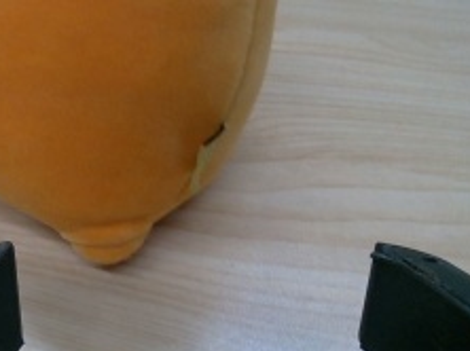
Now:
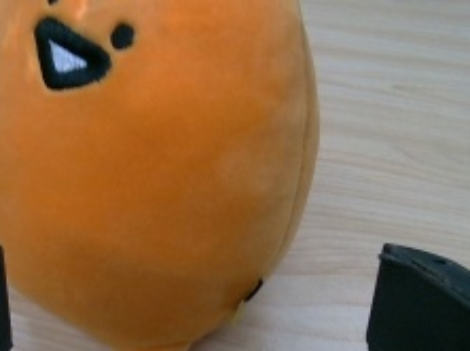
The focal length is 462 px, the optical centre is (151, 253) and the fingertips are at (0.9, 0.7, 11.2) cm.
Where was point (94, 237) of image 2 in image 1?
[19, 63]
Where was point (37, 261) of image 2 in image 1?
out of view
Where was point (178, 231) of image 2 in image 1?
[117, 46]
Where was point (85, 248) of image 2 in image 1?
[11, 79]
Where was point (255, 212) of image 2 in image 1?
[208, 16]
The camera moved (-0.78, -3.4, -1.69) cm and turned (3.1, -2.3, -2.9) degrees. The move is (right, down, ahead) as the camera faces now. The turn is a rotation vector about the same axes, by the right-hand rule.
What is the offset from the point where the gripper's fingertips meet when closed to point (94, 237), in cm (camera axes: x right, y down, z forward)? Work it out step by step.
Match in image 1: (19, 63)
Lens distortion: small
Without the rotation = (19, 63) rotated by (-3.1, 2.3, 2.9) degrees = (50, 88)
Parallax in y = 88 - 237 = -149 px
Pixels from centre = 88 - 253 = -165 px
Depth = (focal length * move down - pixels from centre * move ahead) / parallax = (462 * (-3.4) - (-165) * (-1.69)) / (-149) = (-1570.8 - 278.85) / (-149) = -1849.65 / (-149) = 12.4 cm
Right of the camera = (x - centre x) * depth / focal length = (94 - 151) * 12.4 / 462 = -1.5 cm
Down from the camera = (y - centre y) * depth / focal length = (237 - 253) * 12.4 / 462 = -0.4 cm
Offset = (right, down, depth) - fingertips = (-1.5, -0.4, 12.4) - (0.9, 0.7, 11.2) = (-2.4, -1.1, 1.2) cm
Between the fingers? maybe
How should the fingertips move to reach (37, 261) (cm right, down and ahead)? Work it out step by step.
Match in image 1: out of view, so can't triangulate
Estimated depth ≈ 13.3 cm
Right of the camera = (x - centre x) * depth / focal length = (37 - 151) * 13.3 / 462 = -3.3 cm
Down from the camera = (y - centre y) * depth / focal length = (261 - 253) * 13.3 / 462 = 0.2 cm
Offset = (right, down, depth) - fingertips = (-3.3, 0.2, 13.3) - (0.9, 0.7, 11.2) = (-4.2, -0.5, 2.1) cm
Between the fingers? no
